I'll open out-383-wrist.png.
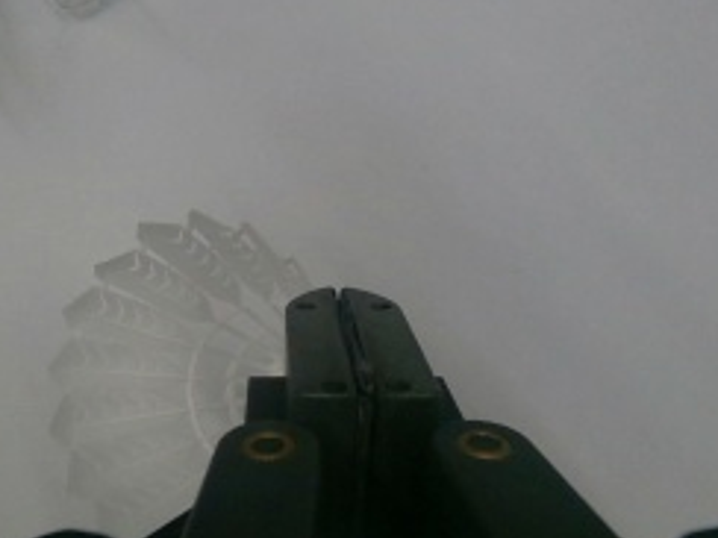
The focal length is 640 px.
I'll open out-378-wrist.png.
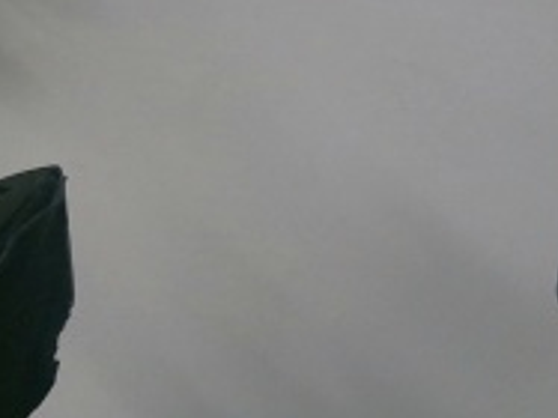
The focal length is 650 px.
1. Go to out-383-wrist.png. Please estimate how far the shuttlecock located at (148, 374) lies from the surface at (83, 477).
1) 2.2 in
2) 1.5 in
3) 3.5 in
2
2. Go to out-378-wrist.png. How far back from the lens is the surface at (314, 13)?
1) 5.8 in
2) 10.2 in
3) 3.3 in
2
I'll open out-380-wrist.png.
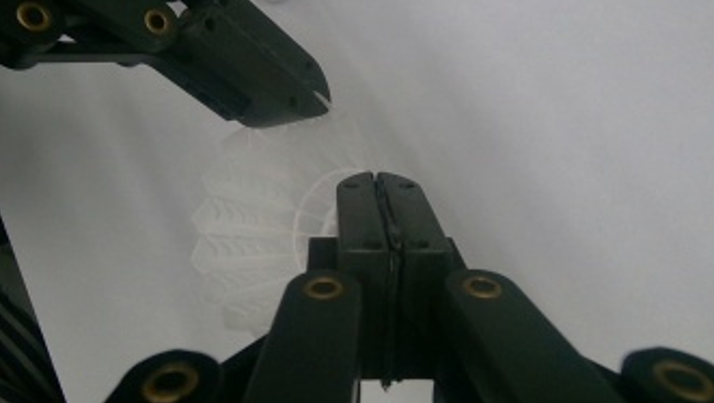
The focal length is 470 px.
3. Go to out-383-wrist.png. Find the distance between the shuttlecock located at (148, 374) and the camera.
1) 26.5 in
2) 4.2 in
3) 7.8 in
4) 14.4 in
3
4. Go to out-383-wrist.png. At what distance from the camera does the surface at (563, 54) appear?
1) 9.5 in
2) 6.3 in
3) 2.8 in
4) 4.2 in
1
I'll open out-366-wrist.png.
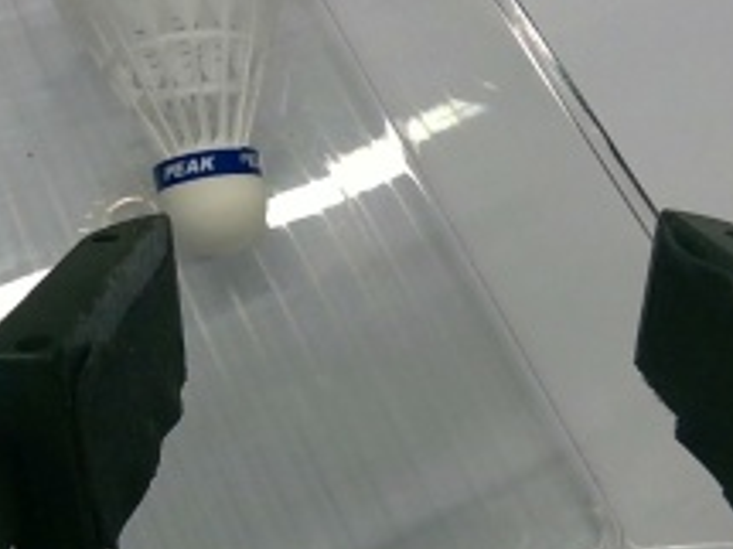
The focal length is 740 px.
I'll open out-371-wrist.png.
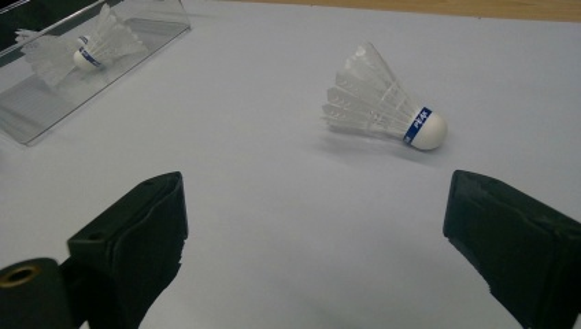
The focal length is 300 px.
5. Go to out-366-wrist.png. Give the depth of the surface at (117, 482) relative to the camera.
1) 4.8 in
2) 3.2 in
2
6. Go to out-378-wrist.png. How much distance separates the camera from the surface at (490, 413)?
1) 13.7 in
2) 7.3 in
2
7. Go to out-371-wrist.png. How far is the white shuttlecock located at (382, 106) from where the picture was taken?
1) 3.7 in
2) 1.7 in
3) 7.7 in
3
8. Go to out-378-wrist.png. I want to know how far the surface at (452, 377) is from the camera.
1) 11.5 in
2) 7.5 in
2
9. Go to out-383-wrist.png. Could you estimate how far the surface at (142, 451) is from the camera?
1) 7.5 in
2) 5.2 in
1
